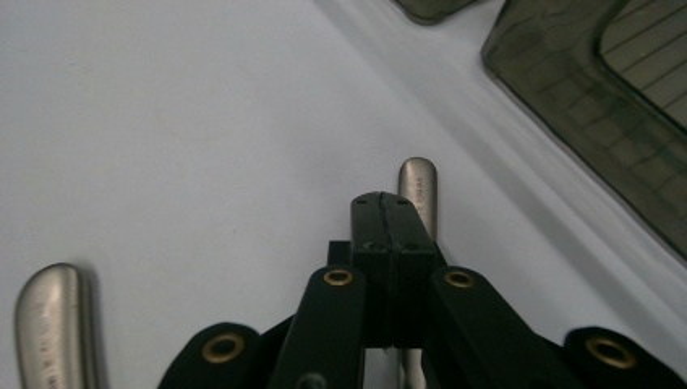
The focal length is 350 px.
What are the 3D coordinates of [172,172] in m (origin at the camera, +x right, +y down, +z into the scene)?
(-0.059, -0.008, 0.121)

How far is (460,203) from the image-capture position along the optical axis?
0.117 meters

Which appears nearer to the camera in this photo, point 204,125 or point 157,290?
point 157,290

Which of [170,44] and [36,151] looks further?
[170,44]

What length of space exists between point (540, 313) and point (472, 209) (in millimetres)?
36

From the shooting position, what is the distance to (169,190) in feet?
0.388

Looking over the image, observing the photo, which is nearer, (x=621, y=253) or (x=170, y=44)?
(x=621, y=253)

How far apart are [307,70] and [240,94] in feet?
0.091

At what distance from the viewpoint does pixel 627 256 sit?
110mm

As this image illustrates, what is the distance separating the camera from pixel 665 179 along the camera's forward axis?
0.101 metres

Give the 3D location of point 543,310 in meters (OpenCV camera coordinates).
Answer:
(0.059, 0.034, 0.103)

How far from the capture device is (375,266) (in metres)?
0.073

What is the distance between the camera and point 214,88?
136 mm

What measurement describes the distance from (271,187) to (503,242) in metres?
0.077

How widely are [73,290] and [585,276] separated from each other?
151mm

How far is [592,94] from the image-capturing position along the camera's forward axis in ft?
0.354

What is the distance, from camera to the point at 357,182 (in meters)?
0.120

